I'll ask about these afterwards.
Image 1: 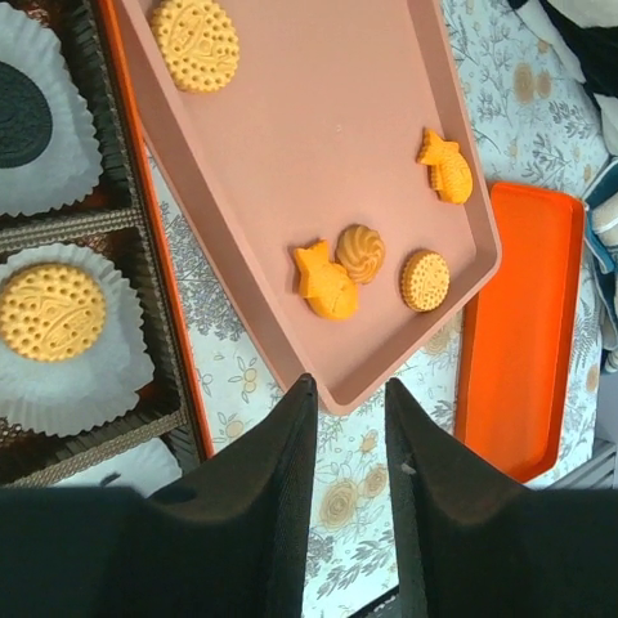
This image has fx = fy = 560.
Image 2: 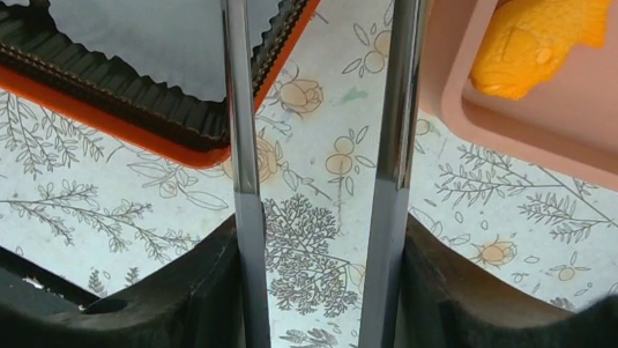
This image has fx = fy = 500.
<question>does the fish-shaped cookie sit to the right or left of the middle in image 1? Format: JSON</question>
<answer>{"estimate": "right"}</answer>
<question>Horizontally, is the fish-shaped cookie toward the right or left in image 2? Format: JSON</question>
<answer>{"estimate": "right"}</answer>
